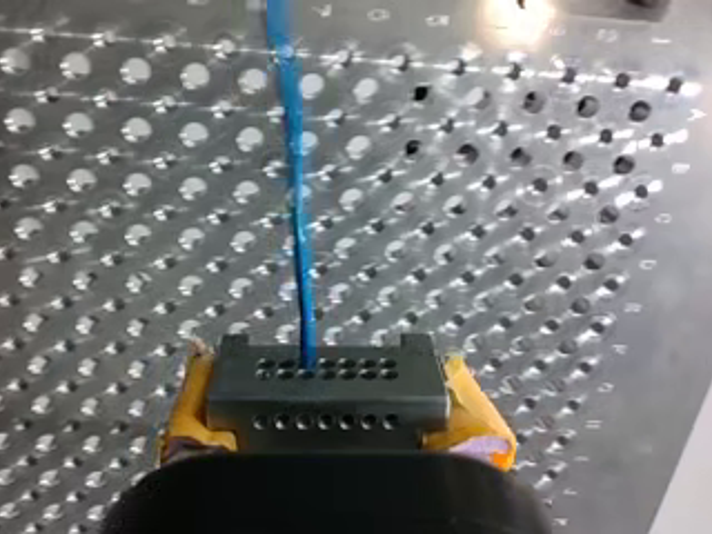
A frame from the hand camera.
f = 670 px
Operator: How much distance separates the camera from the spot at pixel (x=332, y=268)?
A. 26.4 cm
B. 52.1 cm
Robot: A. 26.4 cm
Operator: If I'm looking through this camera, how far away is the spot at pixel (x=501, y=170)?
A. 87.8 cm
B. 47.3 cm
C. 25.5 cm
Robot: C. 25.5 cm
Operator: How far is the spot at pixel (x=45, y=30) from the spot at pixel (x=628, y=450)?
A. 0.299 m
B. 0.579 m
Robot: A. 0.299 m
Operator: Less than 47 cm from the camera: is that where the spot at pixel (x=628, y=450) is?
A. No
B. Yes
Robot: B. Yes
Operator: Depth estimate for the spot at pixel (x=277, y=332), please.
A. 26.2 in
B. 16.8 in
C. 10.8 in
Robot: C. 10.8 in
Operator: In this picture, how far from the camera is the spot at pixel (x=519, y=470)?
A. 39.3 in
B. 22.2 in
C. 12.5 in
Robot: C. 12.5 in
